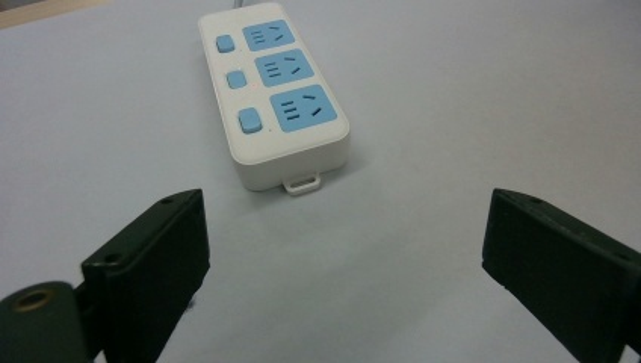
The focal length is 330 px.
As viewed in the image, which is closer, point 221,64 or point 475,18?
point 221,64

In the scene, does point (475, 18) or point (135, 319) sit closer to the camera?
point (135, 319)

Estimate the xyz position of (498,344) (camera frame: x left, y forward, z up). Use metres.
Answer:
(-0.083, 0.151, -0.076)

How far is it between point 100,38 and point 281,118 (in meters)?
0.230

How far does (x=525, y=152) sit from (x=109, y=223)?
10.44 inches

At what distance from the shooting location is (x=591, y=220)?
18.7cm

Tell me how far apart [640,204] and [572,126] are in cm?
6.6

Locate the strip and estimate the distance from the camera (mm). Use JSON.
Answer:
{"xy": [275, 99], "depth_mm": 205}

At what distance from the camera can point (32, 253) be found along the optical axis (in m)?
0.179

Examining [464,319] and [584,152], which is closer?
[464,319]

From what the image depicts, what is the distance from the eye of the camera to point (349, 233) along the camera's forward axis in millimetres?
184

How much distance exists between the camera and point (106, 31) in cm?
30.8

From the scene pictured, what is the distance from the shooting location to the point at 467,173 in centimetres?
20.7

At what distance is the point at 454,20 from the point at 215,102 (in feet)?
0.785

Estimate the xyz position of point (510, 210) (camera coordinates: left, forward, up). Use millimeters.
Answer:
(-51, 86, -8)

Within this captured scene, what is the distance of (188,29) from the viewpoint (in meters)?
0.308

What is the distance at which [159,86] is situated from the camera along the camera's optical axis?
25.9 cm

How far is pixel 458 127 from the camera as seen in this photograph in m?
0.230
